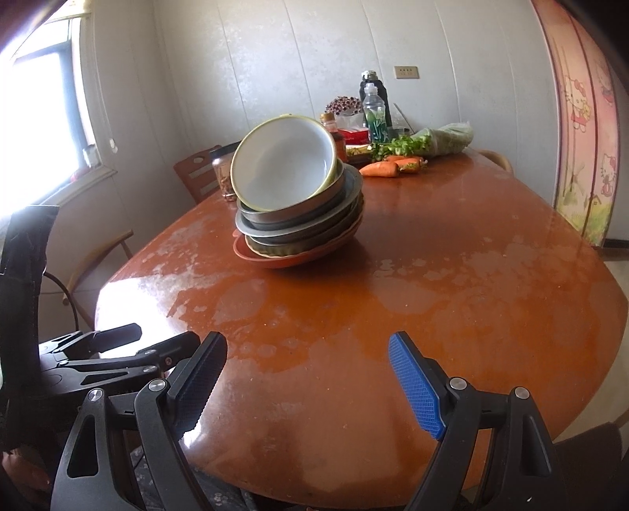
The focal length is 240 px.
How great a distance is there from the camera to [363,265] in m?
0.244

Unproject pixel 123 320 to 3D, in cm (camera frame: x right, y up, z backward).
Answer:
(-25.5, -7.1, -25.5)

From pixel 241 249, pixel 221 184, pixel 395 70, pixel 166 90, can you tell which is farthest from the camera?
pixel 166 90

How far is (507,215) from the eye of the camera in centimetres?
26.2

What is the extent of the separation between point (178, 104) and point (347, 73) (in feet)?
3.637

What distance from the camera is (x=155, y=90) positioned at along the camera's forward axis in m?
0.967

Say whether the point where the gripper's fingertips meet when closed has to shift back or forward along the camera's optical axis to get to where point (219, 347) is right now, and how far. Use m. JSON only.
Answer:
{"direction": "back", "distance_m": 0.024}

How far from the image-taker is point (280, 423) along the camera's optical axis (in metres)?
0.129

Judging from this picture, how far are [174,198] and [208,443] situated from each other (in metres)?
1.509

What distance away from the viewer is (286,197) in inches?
9.49

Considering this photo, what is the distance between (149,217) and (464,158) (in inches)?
57.23

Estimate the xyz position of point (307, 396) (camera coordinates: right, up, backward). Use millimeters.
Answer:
(-1, -83, -143)

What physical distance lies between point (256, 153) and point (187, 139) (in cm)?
153.0

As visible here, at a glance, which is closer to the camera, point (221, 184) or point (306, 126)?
point (306, 126)

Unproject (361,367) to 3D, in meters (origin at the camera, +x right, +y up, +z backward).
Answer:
(0.035, -0.067, -0.152)

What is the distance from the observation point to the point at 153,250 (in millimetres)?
436

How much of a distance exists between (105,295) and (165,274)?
0.547 feet

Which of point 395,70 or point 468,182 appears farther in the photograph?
point 395,70

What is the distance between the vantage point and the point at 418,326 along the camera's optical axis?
16.7 cm

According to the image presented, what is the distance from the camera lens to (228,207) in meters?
0.531

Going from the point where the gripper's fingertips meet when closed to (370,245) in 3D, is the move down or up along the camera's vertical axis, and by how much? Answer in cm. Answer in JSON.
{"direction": "up", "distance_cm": 6.2}

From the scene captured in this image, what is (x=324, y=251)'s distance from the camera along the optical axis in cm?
23.7

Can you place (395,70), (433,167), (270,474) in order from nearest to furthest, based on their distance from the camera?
(270,474), (433,167), (395,70)

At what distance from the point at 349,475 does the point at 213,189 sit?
145.3 cm

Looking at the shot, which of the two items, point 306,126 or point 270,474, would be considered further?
point 306,126

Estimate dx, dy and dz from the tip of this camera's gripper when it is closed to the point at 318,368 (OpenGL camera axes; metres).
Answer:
(0.005, -0.033, -0.030)

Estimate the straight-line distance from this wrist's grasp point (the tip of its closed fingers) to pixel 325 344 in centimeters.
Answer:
5.2
